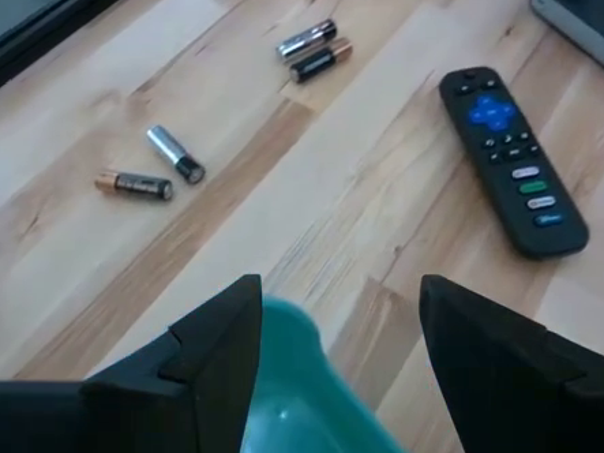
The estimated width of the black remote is 4.0 cm.
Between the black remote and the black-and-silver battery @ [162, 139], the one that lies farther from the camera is the black-and-silver battery.
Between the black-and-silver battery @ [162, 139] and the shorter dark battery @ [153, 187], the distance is 3.8 cm.
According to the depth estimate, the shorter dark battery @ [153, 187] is 27.3 cm from the camera.
